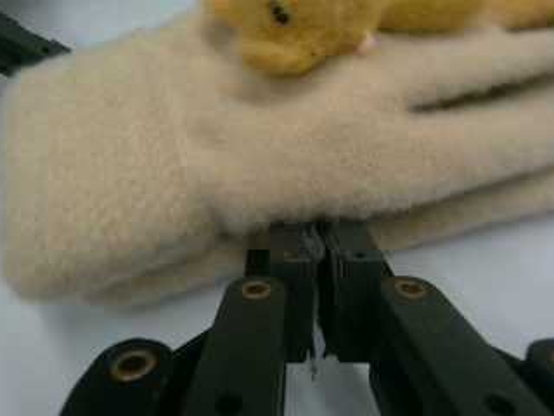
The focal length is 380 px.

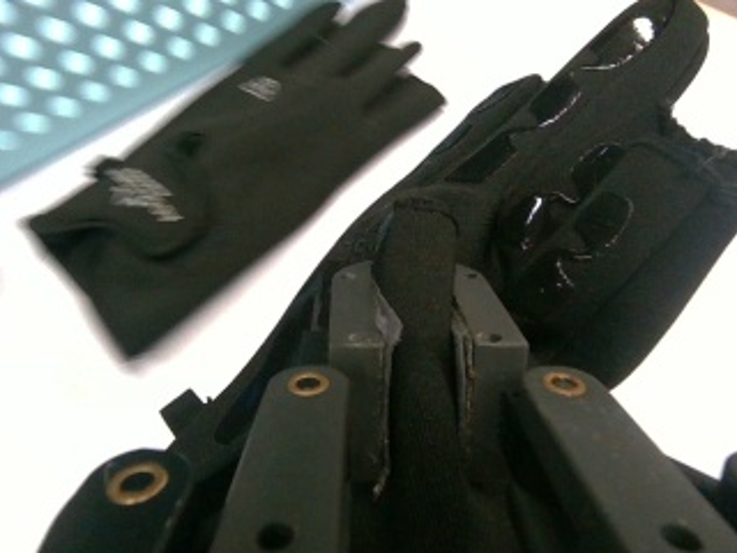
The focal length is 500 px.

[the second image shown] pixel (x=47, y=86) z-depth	21.1 centimeters
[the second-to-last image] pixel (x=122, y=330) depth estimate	9.8 centimeters
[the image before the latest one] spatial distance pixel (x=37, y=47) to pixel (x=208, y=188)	10.9 centimeters
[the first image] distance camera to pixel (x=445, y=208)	10.0 centimeters
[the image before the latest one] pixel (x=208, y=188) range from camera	8.5 centimeters
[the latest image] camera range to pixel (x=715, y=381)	16.9 centimeters
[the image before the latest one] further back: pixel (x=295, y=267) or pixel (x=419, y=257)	pixel (x=419, y=257)
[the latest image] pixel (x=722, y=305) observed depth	18.3 centimeters
